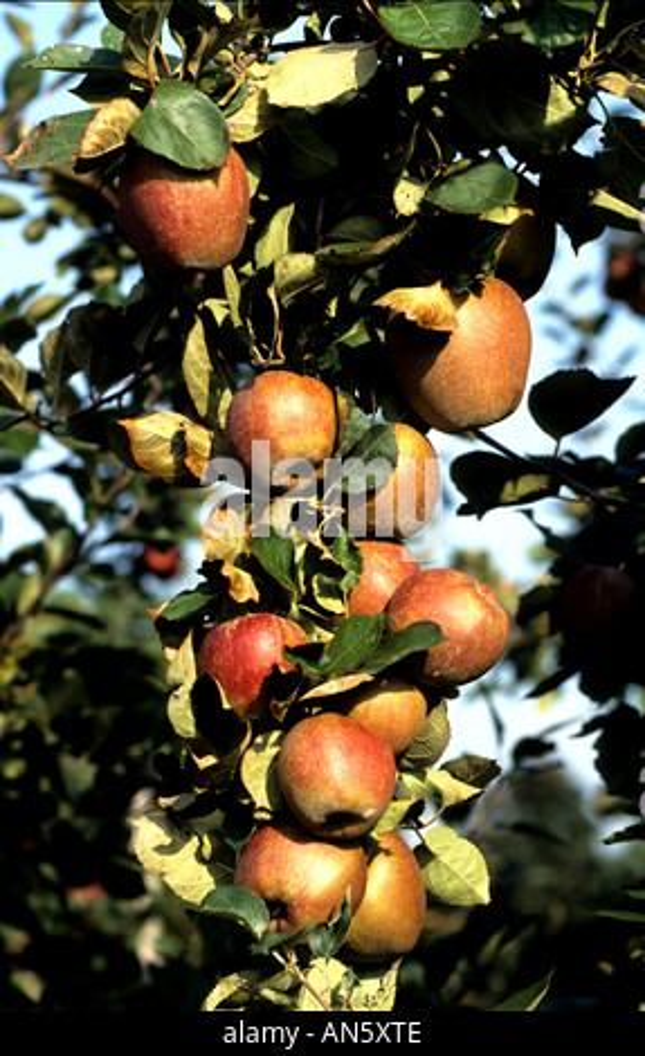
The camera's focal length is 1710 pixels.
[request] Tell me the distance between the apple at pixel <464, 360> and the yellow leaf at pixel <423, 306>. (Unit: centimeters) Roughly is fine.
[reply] 4 cm.
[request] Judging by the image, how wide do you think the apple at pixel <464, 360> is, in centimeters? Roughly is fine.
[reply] 8 cm.
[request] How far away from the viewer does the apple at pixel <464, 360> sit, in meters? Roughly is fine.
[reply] 0.89 m.
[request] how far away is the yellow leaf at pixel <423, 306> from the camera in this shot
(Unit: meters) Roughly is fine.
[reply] 0.86 m.
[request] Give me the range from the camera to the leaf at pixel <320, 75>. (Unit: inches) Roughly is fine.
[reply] 34 in.
